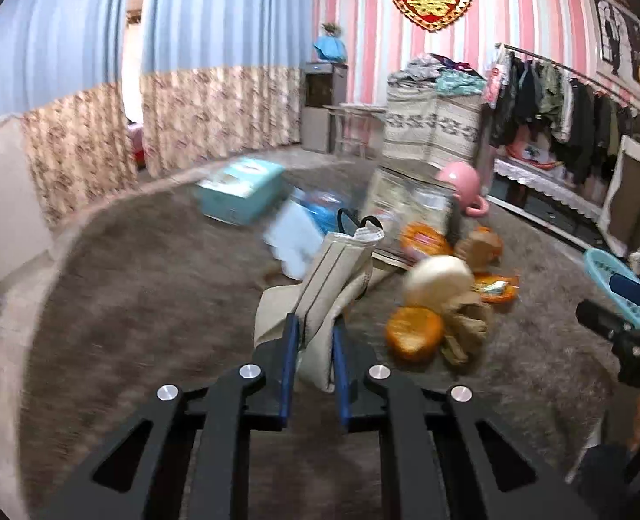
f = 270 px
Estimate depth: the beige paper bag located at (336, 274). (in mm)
114 mm
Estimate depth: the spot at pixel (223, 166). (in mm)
2217 mm
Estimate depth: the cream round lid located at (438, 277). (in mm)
189 mm
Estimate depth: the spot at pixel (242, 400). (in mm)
62 mm
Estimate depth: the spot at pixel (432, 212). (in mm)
284 mm
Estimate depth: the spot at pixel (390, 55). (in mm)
2030 mm
